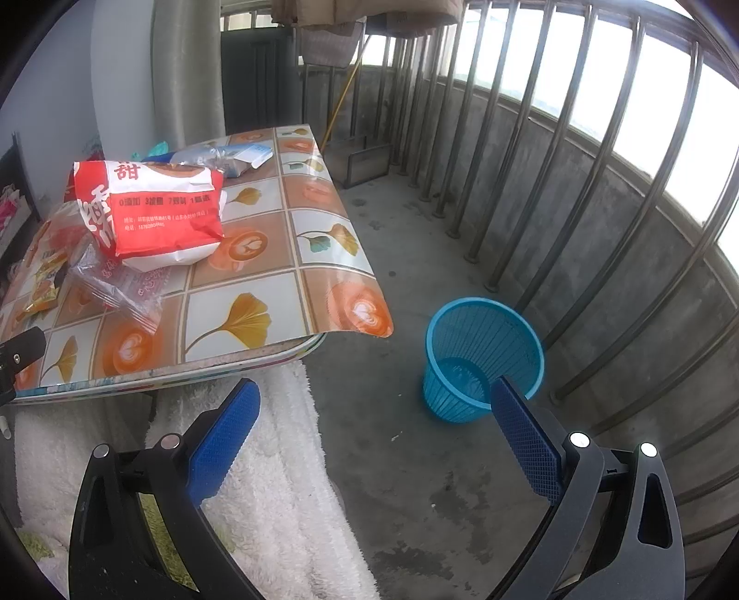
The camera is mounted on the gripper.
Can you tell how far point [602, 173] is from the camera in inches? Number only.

16.9

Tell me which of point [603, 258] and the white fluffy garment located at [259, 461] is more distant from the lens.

point [603, 258]

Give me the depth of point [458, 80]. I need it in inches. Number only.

32.1

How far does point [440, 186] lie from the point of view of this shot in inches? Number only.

46.3

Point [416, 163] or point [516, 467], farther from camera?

point [416, 163]

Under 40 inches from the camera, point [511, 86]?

Yes.

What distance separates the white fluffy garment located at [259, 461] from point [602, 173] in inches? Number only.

30.5

